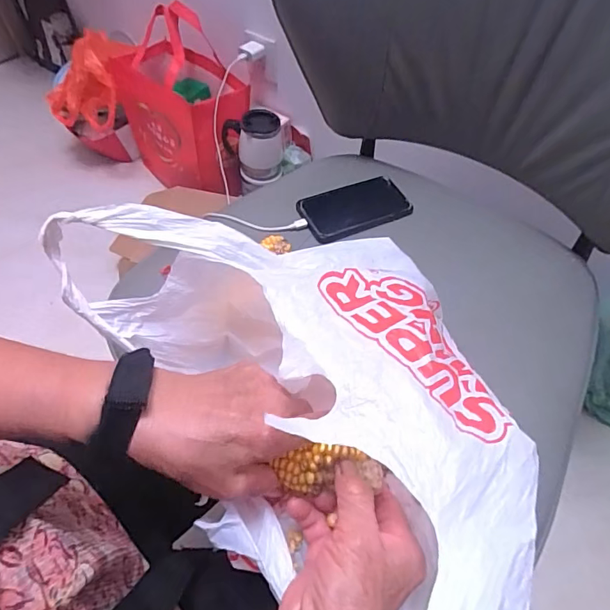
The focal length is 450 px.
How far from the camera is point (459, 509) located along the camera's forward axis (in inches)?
8.98

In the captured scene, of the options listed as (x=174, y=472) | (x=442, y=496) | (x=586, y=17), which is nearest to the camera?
(x=442, y=496)

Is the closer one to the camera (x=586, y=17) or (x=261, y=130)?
(x=586, y=17)

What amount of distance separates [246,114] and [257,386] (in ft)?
2.92

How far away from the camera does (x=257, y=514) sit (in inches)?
12.67

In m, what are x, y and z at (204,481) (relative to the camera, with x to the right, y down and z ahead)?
(-0.057, 0.101, 0.259)

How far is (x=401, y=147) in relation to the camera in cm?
62.0

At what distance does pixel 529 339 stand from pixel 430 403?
274 millimetres

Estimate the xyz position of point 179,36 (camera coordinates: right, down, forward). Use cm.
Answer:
(-28.0, -60.2, 101.2)

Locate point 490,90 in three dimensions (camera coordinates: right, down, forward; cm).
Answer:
(21.3, -24.6, 52.0)

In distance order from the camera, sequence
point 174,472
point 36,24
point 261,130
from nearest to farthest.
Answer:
point 174,472, point 261,130, point 36,24

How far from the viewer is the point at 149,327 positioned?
1.146 feet

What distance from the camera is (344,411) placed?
25.7cm

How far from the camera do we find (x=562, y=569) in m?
0.72

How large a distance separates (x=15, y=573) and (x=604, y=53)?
0.58 m

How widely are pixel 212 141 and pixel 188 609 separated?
0.94 metres

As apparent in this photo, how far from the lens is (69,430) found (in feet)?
0.81

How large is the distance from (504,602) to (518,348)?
1.033ft

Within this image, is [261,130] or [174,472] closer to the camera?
[174,472]

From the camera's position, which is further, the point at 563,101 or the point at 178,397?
the point at 563,101

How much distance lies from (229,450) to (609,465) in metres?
0.84

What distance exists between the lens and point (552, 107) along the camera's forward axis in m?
0.47

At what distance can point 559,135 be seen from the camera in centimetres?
47.4
